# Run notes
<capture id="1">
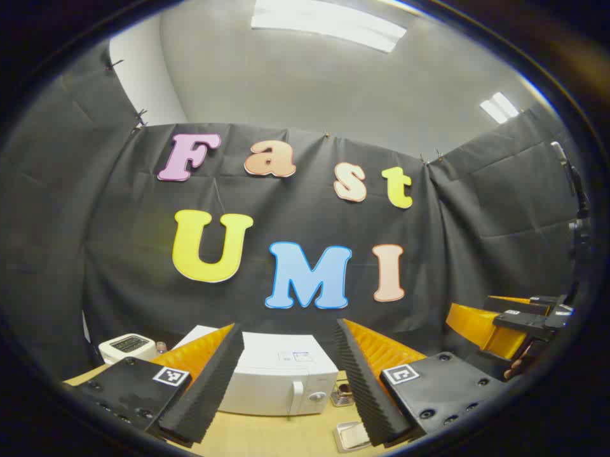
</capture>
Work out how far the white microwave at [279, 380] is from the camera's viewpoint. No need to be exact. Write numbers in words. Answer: thirty-four centimetres
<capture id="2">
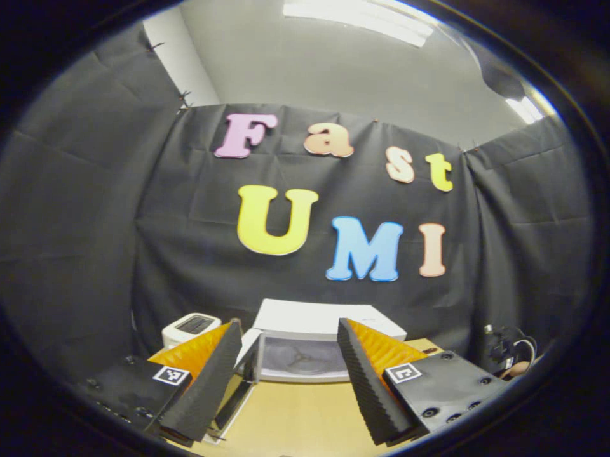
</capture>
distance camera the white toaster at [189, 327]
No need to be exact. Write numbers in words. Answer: fifty centimetres
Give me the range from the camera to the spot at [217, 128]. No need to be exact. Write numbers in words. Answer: ninety-two centimetres
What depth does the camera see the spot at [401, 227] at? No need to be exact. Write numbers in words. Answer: ninety-three centimetres
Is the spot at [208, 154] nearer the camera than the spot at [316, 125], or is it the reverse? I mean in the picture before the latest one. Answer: the spot at [208, 154]
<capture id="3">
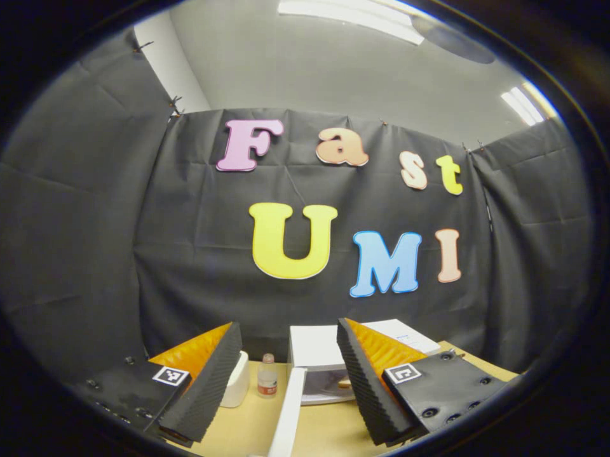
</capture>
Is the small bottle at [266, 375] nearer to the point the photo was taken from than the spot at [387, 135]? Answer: yes
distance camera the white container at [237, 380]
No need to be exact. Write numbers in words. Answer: thirty-eight centimetres
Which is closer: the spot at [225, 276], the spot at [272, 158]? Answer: the spot at [225, 276]
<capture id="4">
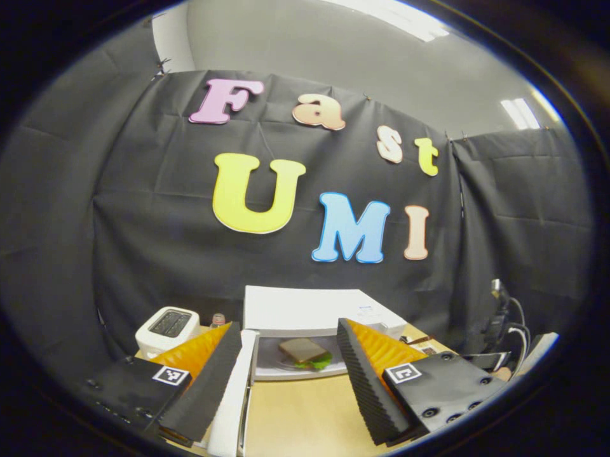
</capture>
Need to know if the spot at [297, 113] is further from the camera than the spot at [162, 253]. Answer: yes
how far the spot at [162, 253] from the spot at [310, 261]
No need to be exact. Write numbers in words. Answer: fifty-seven centimetres
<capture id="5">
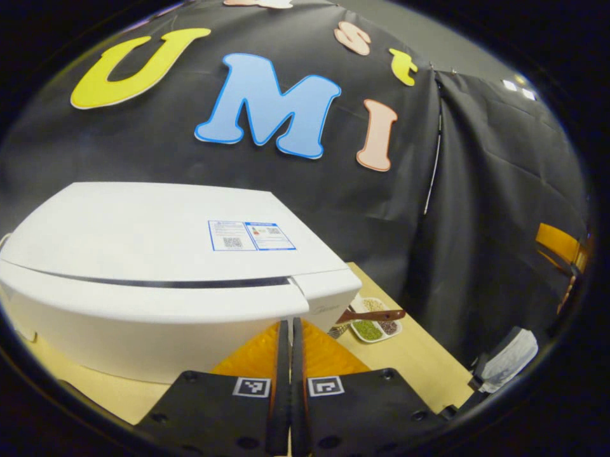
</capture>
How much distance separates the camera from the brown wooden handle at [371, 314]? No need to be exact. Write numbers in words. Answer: thirty centimetres
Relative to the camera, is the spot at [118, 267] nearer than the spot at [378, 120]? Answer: yes
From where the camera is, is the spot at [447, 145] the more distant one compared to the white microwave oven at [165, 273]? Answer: yes
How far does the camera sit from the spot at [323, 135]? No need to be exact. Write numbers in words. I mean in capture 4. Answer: eighty-two centimetres
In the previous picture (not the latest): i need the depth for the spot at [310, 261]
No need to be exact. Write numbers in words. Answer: eighty centimetres
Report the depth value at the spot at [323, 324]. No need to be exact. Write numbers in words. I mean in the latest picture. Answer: twenty centimetres
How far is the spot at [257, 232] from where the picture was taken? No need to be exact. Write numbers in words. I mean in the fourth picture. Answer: seventy-two centimetres
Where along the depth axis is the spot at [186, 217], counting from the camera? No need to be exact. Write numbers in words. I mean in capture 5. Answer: twenty centimetres
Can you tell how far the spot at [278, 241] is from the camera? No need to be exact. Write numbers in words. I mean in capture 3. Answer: seventy-seven centimetres
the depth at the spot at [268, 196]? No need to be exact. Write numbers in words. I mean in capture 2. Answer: eighty-eight centimetres
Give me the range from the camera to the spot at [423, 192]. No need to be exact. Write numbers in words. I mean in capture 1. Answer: one hundred nine centimetres
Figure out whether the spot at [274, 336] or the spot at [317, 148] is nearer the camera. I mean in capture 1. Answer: the spot at [274, 336]
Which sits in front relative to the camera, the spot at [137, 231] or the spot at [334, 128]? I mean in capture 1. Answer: the spot at [137, 231]
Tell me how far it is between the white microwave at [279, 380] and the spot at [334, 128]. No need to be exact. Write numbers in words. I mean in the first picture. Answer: two hundred sixty centimetres
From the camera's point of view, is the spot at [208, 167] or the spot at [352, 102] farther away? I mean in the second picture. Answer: the spot at [352, 102]
